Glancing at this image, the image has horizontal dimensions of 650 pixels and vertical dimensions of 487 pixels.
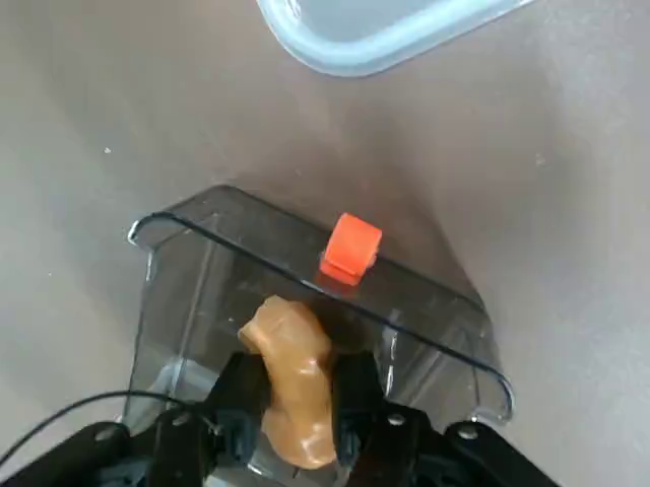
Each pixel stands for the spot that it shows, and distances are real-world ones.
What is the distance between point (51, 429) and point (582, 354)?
1.135 feet

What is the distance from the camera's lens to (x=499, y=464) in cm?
8.5

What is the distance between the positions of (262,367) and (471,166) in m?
0.10

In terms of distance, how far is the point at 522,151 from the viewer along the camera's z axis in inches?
4.95

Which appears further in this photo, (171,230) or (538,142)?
(171,230)

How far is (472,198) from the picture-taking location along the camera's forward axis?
0.447ft

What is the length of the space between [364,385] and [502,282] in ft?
0.22

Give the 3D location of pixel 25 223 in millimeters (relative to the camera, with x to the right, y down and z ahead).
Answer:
(-159, -13, 205)

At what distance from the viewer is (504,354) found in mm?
159

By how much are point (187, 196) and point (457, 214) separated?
4.39 inches

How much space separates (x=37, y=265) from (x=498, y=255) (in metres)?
0.23

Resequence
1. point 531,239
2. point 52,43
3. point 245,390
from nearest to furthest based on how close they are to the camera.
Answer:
point 245,390
point 531,239
point 52,43

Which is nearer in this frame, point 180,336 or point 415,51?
point 415,51

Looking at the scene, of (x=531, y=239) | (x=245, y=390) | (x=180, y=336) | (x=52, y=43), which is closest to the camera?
(x=245, y=390)

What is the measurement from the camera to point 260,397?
121mm

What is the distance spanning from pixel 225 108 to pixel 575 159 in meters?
0.12

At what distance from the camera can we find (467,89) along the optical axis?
12.3 centimetres

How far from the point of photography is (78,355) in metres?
0.24

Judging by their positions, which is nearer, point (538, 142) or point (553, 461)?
point (538, 142)

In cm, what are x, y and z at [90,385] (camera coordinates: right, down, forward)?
(-15.2, 8.8, 25.0)

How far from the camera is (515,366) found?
159 millimetres

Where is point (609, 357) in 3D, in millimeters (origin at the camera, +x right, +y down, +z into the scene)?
(106, 41, 146)

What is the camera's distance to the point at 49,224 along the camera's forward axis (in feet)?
0.66
